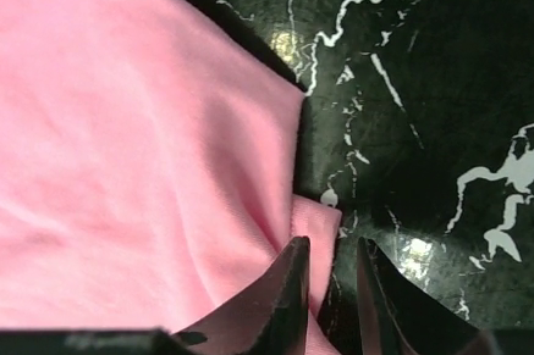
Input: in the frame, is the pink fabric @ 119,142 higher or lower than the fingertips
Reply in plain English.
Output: The pink fabric @ 119,142 is higher in the frame.
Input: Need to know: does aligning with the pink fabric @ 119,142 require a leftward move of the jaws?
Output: Yep.
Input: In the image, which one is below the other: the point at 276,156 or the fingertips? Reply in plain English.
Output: The fingertips appear below the point at 276,156 in the image.
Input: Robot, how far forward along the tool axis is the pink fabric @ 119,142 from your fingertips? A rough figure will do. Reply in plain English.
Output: The forward distance from the fingertips along the tool axis to the pink fabric @ 119,142 is 4 centimeters.
